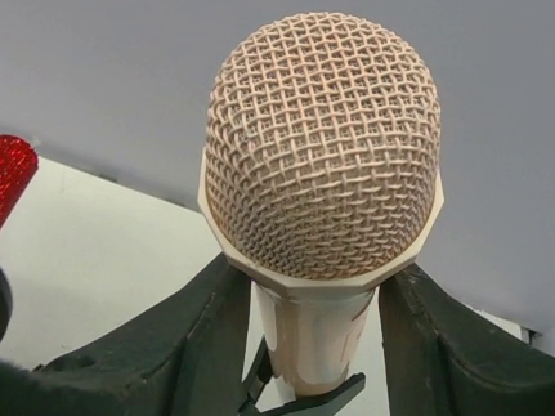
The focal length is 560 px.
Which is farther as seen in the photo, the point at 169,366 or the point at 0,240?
the point at 0,240

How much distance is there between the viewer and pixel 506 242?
0.646 m

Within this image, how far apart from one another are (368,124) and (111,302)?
55.4 cm

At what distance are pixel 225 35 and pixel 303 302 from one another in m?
0.448

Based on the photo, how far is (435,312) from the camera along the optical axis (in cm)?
9.5

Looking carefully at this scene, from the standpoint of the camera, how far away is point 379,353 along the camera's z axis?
65.0cm

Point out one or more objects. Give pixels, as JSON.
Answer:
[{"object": "clip", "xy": [292, 408]}]

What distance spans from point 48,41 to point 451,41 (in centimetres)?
38.9

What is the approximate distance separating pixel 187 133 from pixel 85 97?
0.369ft

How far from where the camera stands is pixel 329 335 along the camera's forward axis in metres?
0.132

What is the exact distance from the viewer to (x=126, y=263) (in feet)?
2.054

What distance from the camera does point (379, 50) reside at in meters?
0.088

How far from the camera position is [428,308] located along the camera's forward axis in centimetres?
9.7

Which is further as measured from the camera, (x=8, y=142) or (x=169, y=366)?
(x=8, y=142)

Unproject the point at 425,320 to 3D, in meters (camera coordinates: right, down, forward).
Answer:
(0.025, 0.019, 0.091)

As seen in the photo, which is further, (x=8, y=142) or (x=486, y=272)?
(x=486, y=272)

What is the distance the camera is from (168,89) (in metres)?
0.580

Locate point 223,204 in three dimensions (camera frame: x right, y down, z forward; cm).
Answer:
(-0.9, -0.1, 9.5)
